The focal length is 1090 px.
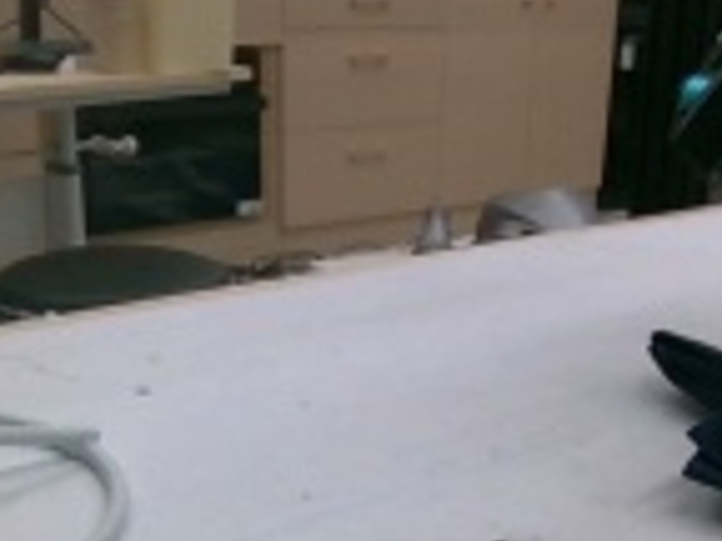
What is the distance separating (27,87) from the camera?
4.992 feet

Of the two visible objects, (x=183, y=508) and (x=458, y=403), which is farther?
(x=458, y=403)

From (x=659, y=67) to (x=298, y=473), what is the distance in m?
1.36

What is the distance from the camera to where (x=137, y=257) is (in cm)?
147.3

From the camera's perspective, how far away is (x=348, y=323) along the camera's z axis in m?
0.46

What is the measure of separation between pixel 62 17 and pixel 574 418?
6.132ft

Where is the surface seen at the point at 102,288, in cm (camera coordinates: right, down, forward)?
(-32.0, 2.3, 133.1)

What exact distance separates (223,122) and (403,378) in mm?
2675

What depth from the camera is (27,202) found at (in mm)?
2007

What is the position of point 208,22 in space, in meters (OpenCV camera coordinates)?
(-0.250, -0.397, 1.793)

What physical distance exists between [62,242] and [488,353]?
1.73 metres

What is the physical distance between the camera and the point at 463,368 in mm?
409

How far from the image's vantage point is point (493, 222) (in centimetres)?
271.7

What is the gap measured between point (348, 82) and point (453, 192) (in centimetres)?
53.1

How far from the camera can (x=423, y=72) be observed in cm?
330.7

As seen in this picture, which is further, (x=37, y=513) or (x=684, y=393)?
(x=684, y=393)

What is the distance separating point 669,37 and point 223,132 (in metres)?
1.67

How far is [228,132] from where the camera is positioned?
3.02 metres

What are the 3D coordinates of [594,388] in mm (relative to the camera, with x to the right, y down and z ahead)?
(82, 42, 389)

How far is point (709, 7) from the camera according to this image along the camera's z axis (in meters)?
1.54
